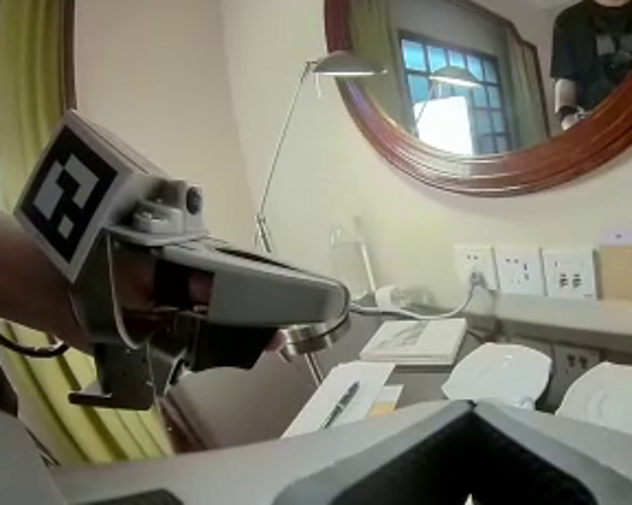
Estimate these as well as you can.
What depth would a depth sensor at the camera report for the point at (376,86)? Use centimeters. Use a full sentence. The distance from the camera to the point at (376,86) is 65.2 centimeters.
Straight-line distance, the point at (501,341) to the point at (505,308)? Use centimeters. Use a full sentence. Between the point at (501,341) and the point at (505,308), the distance is 8.3 centimeters.
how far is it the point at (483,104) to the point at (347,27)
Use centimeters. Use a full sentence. The actual distance between the point at (483,104) and the point at (347,27) is close to 40.9 centimeters.
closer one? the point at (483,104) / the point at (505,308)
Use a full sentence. Looking at the point at (483,104) and the point at (505,308), what sits nearer the lens is the point at (483,104).
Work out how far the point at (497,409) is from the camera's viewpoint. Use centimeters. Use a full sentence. The distance from the camera to the point at (497,409) is 8.8 centimeters.
